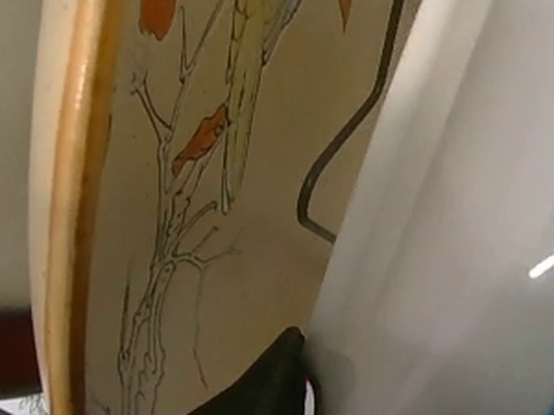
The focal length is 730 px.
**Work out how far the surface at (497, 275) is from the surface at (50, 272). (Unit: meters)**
0.046 meters

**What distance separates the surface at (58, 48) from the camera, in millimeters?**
69 millimeters

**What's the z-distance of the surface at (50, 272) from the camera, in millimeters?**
78 millimeters

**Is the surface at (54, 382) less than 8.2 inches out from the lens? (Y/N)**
Y

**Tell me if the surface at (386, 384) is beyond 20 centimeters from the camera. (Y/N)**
N

